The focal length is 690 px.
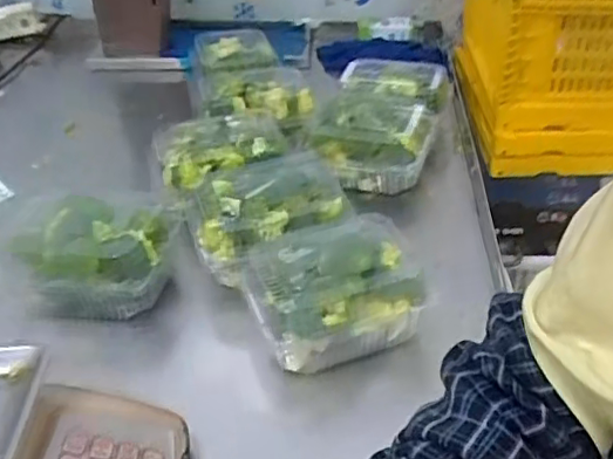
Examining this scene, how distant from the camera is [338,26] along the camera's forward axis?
4.408 ft

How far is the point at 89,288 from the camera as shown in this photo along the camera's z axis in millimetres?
716

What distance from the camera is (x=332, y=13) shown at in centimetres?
137.7

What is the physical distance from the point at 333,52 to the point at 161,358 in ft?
2.448

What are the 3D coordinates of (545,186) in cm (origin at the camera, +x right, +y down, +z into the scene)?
(40.7, -7.3, 113.8)

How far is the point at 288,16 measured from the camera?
4.725ft

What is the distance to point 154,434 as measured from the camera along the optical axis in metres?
0.573

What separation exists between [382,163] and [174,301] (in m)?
0.317

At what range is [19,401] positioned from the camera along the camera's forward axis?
536 mm

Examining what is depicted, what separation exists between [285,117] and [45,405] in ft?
1.803

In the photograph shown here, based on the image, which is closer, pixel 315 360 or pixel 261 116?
pixel 315 360

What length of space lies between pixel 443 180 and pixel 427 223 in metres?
0.071

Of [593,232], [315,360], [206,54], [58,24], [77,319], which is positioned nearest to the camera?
[593,232]

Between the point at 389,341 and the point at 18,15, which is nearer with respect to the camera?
the point at 389,341

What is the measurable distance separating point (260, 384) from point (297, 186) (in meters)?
0.224

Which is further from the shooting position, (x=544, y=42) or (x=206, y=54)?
(x=206, y=54)

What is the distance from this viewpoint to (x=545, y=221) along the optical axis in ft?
3.775

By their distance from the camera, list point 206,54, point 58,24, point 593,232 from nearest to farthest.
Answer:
1. point 593,232
2. point 206,54
3. point 58,24

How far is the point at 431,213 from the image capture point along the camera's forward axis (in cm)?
104.9

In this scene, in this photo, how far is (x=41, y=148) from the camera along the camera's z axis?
4.416 feet

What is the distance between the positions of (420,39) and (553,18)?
312 mm

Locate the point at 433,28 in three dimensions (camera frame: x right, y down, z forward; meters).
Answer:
(0.239, -0.380, 1.282)

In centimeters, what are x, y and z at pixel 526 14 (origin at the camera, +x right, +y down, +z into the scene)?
(32.0, -31.3, 97.0)
